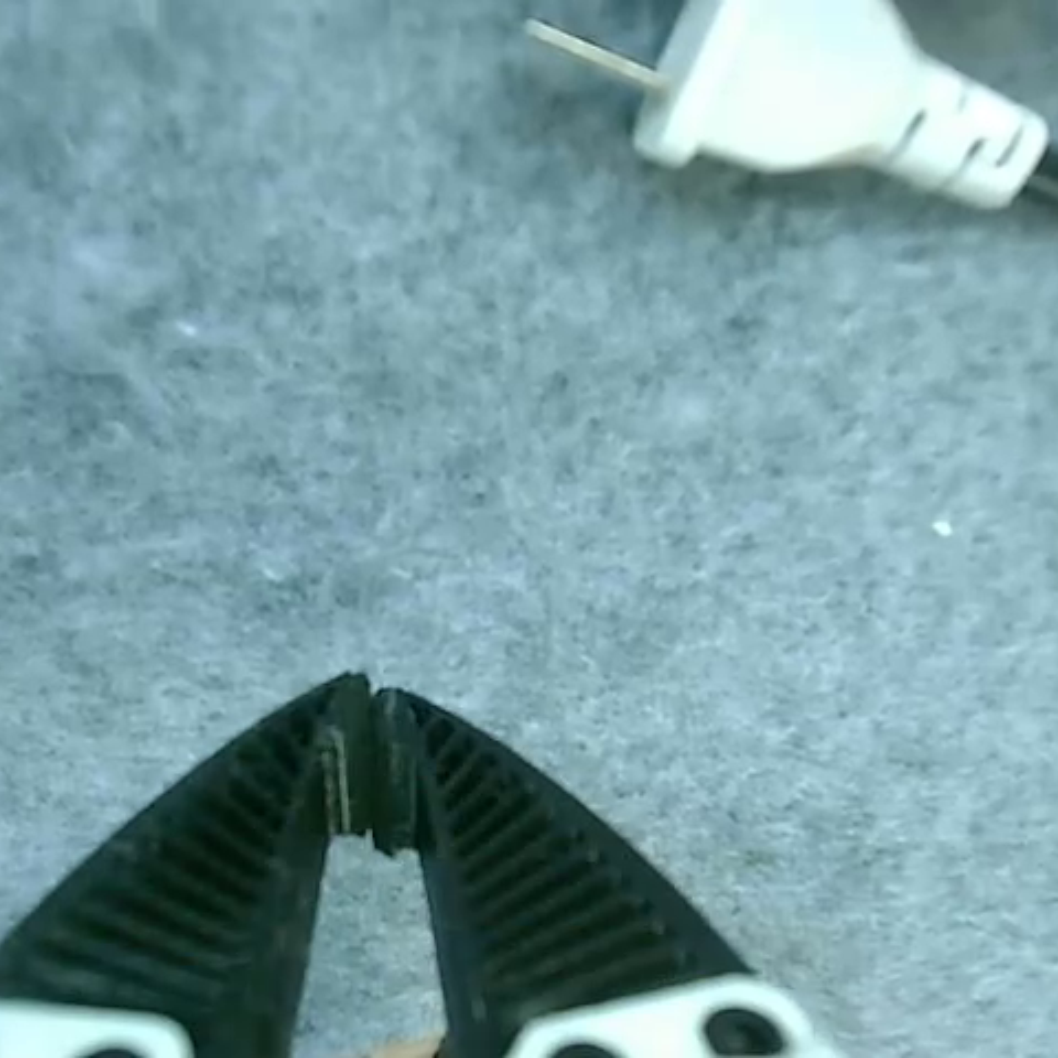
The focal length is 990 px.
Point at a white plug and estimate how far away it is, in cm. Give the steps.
Location: (772, 87)
Edge pixels: (583, 57), (1042, 118)
Size in the image = √((1042 - 583)² + (118 - 57)²) = 463 px
Actual size ≈ 4.6 cm
Distance = focal length × actual size / size in the image = 990 × 4.6 / 463 = 9.8 cm
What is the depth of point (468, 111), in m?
0.10
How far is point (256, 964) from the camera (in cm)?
8.2
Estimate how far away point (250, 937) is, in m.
0.09
